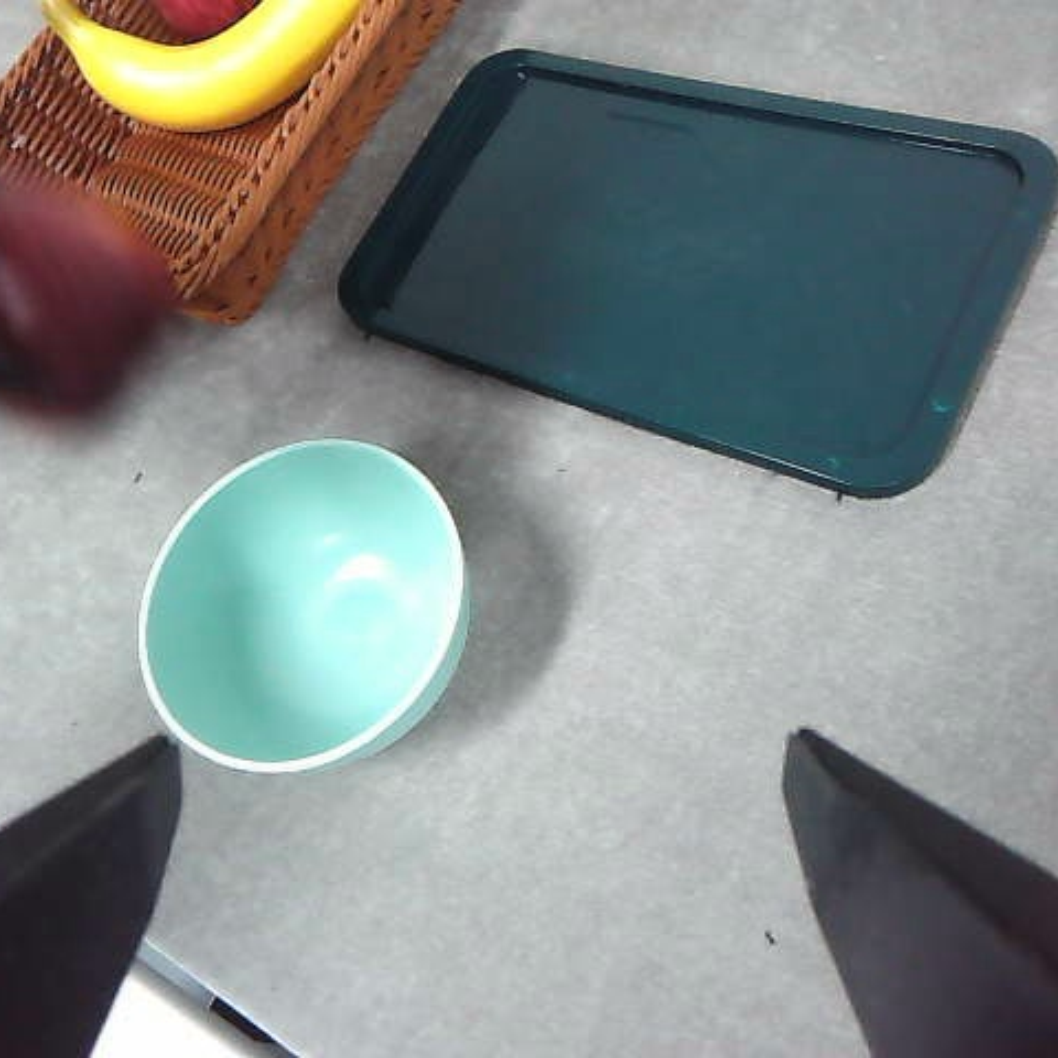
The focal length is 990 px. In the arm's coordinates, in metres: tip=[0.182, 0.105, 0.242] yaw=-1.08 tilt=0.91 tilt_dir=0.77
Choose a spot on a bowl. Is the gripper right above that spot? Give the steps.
Bowl: at (309, 607)
Where the gripper would land: (715, 947)
Gap right in the image ~ -0.143 m
Gap up in the image ~ 0.125 m
Image right, in the arm's axes = (cos(yaw), sin(yaw)) = (cos(-1.08), sin(-1.08)) = (0.471, -0.882)
Image up, in the arm's axes = (-sin(yaw), cos(yaw)) = (0.882, 0.471)
Move = gap right * image right + gap up * image up = -0.143 * (0.471, -0.882) + 0.125 * (0.882, 0.471) = (0.043, 0.185) m
New position = tip + move = (0.182, 0.105) + (0.043, 0.185) = (0.225, 0.290) m
Distance to move = sqrt(0.043**2 + 0.185**2) = 0.190 m
Lined up (within 0.02 m)? 0.190 >= 0.02, so no
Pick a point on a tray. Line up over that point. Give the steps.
Tray: at (706, 265)
Where the gripper would land: (715, 947)
Gap right in the image ~ 0.024 m
Gap up in the image ~ 0.255 m
Image right, in the arm's axes = (cos(yaw), sin(yaw)) = (cos(-1.08), sin(-1.08)) = (0.471, -0.882)
Image up, in the arm's axes = (-sin(yaw), cos(yaw)) = (0.882, 0.471)
Move = gap right * image right + gap up * image up = 0.024 * (0.471, -0.882) + 0.255 * (0.882, 0.471) = (0.236, 0.099) m
New position = tip + move = (0.182, 0.105) + (0.236, 0.099) = (0.418, 0.204) m
Distance to move = sqrt(0.236**2 + 0.099**2) = 0.256 m
Lined up before the move (within 0.02 m)? 0.256 >= 0.02, so no
